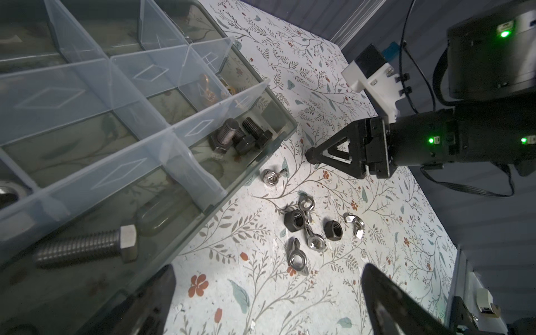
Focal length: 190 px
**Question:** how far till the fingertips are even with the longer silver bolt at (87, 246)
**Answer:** Approx. 0.9in

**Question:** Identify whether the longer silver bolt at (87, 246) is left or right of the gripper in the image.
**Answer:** Left

